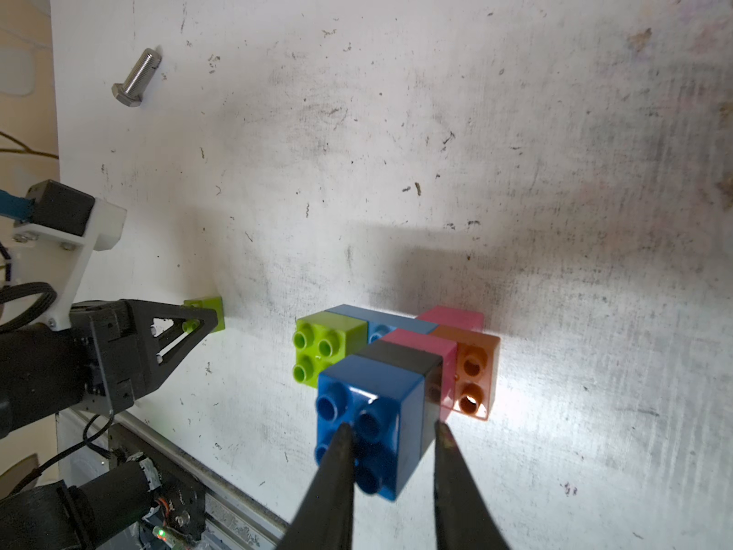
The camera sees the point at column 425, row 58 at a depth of 193 millimeters.
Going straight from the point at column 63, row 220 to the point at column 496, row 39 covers 317 millimeters.
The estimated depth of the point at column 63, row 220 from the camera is 245 millimeters.
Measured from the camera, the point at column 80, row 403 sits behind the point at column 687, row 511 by 106 millimeters.
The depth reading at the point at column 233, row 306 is 308 millimeters.
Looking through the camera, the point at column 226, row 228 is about 306 millimeters away.
